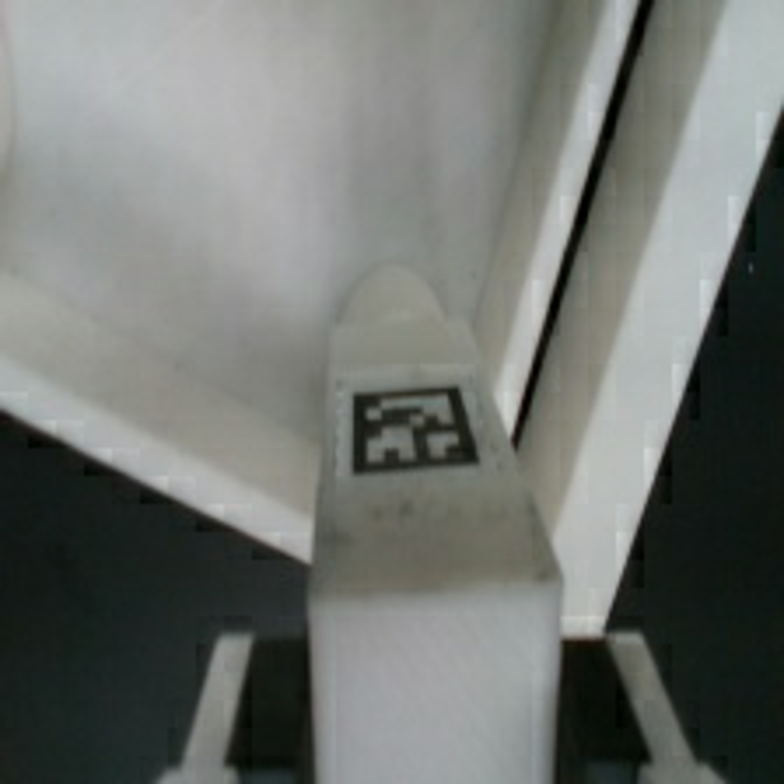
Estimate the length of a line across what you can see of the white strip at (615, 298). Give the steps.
Physical span ≈ 3.5 cm
Edges: (568, 284), (702, 325)
Span in the image = sqrt((702 - 568)^2 + (325 - 284)^2) = 140 px
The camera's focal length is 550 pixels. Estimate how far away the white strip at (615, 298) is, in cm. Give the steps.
Depth = focal length * physical span / span in the image = 550 * 3.5 / 140 = 13.8 cm
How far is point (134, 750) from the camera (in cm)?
17.6
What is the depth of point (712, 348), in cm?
16.7
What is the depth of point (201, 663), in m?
0.172
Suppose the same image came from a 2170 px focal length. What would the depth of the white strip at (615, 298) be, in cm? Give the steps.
Depth = focal length * physical span / span in the image = 2170 * 3.5 / 140 = 54.2 cm
